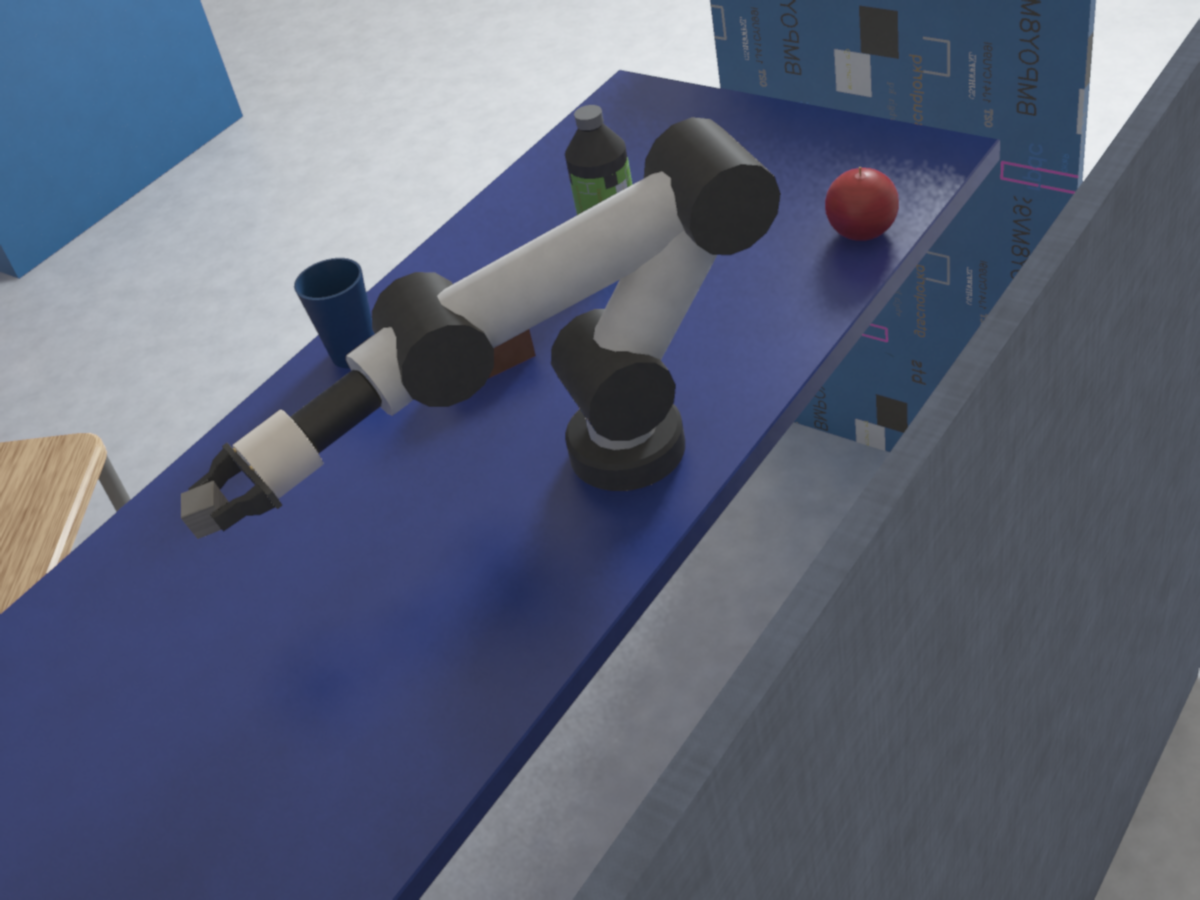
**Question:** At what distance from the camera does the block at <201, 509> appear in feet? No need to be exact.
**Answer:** Looks like 4 ft.

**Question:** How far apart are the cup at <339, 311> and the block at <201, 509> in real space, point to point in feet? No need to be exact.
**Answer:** approx 1 ft

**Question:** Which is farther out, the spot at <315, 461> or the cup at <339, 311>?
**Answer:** That's the cup at <339, 311>.

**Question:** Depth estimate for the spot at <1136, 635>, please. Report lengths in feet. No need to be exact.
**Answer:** 5 ft from the camera.

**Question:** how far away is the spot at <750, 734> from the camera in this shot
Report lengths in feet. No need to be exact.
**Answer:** 2 ft from the camera.

